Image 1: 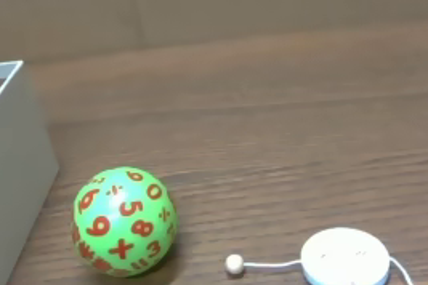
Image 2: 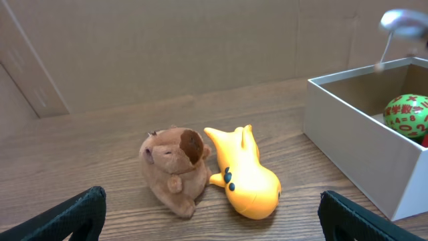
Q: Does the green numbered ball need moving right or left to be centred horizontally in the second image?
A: left
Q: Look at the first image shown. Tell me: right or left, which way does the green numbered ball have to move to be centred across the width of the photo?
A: right
